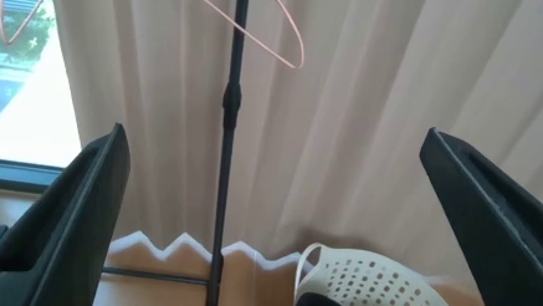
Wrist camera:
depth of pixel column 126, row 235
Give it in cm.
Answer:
143 centimetres
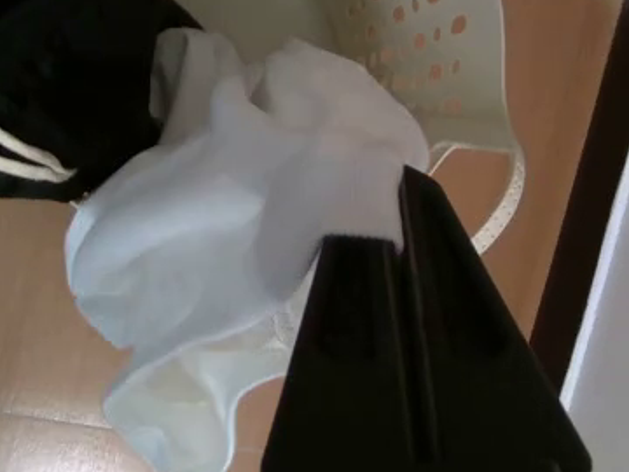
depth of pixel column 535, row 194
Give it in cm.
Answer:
81 centimetres
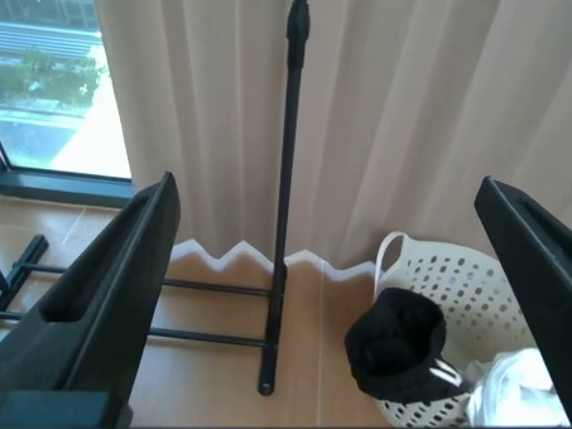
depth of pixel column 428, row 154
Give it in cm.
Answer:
109 centimetres
